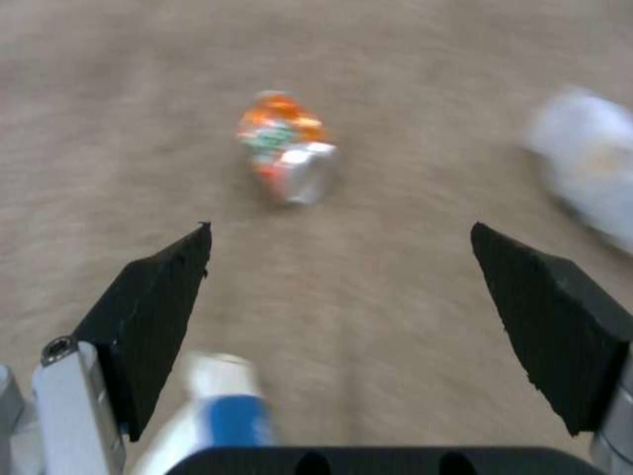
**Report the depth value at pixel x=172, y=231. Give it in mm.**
Approximately 344 mm.

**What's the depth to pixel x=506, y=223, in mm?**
Approximately 347 mm.

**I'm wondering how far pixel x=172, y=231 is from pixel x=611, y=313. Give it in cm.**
Approximately 35.3 cm.

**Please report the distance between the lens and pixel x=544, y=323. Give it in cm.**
Approximately 8.7 cm.

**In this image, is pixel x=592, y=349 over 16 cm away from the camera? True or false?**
False.

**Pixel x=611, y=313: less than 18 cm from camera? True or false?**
True.

